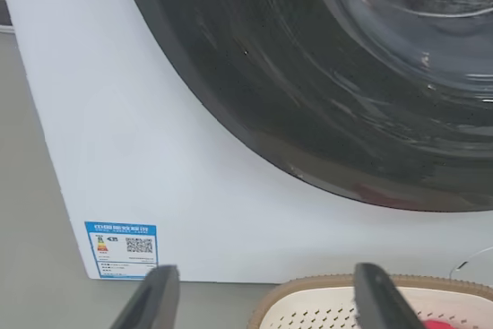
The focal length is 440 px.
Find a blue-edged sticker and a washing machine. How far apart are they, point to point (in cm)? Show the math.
Blue-edged sticker: pixel (125, 242), depth ≈ 46.5 cm
Washing machine: pixel (411, 88), depth ≈ 30.9 cm
Difference across the image ≈ 28.3 cm
Depth difference = 46.5 - 30.9 = 15.6 cm
Distance = √(difference across the image² + depth difference²) = √(28.3² + 15.6²) = 32.3 cm
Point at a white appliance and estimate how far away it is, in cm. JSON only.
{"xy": [156, 170], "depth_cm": 37.6}
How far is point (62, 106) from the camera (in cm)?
31.6
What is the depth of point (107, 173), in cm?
37.8
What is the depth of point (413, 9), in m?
0.292
